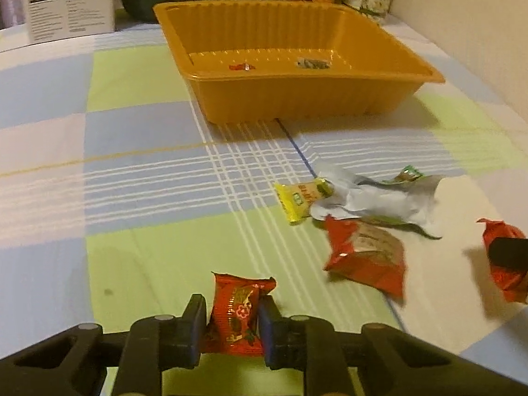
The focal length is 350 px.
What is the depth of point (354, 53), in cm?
39.8
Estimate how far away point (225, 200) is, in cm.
24.2
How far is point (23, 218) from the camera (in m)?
0.211
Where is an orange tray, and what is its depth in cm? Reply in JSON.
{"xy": [373, 55], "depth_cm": 37.1}
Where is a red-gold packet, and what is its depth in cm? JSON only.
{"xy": [233, 323], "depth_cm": 13.5}
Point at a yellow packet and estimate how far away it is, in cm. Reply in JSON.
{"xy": [295, 198], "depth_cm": 23.6}
